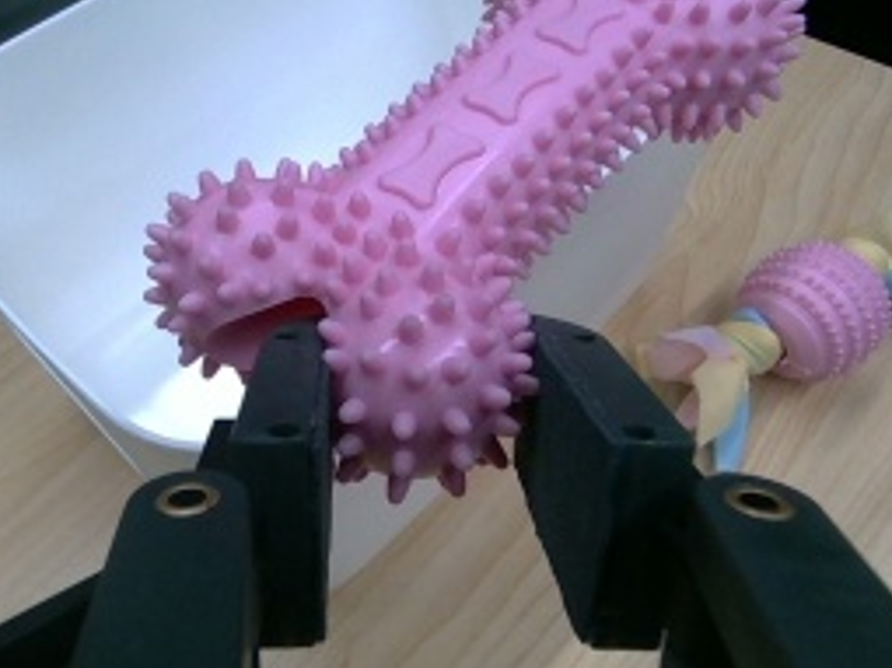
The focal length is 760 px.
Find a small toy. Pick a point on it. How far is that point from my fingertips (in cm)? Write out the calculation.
Where the fingertips would meet: pixel (418, 386), depth: about 11.4 cm
Small toy: pixel (802, 330), depth: about 29.4 cm
Forward = object depth - fingertip depth = 29.4 - 11.4 = 18.0 cm
Right of the fingertips: about 16.5 cm
Down from the fingertips: about -1.0 cm
Total distance = sqrt(forward^2 + right^2 + down^2) = sqrt(18.0^2 + 16.5^2 + (-1.0)^2) = 24.4 cm
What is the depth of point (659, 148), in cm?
23.2
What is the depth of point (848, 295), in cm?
29.1
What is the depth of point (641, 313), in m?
0.35
